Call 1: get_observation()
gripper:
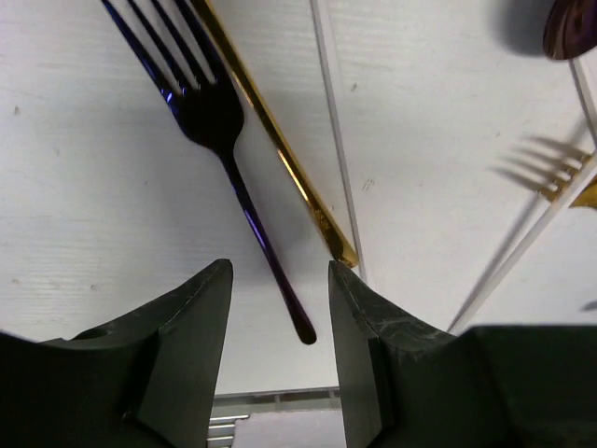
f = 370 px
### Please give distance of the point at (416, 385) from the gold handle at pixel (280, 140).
About 108 mm.

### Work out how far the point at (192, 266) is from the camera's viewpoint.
About 183 mm.

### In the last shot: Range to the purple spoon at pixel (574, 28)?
About 114 mm.

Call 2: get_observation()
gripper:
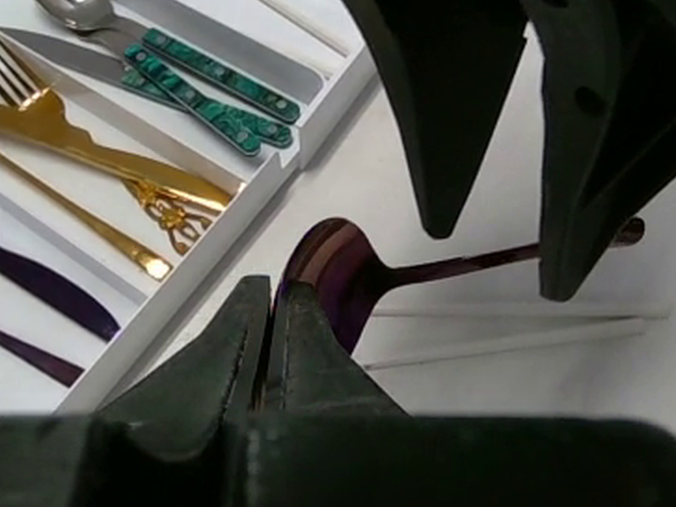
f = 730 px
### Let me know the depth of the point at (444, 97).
About 228 mm.

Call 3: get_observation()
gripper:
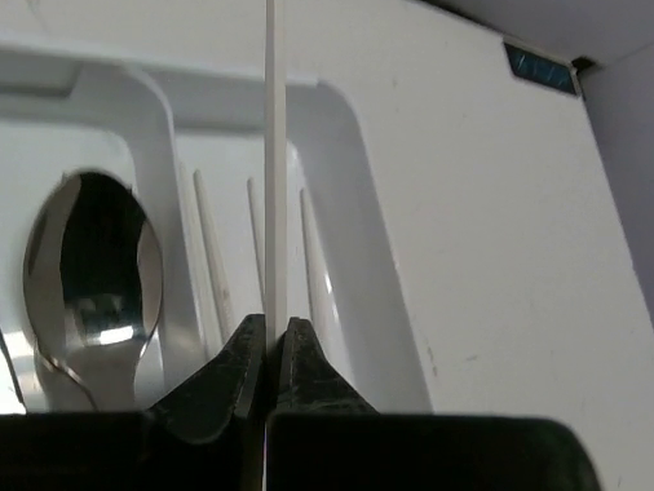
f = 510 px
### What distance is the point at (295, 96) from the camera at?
About 208 mm.

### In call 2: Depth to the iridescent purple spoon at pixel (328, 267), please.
About 160 mm.

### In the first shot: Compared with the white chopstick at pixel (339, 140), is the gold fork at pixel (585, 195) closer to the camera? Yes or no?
No.

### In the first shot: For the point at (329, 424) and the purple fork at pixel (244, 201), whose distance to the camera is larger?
The point at (329, 424).

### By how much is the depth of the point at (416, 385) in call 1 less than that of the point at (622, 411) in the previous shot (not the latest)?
320 mm.

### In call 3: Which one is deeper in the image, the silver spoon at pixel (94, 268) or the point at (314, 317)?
The point at (314, 317).

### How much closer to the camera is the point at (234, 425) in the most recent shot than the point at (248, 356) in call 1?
179 mm.

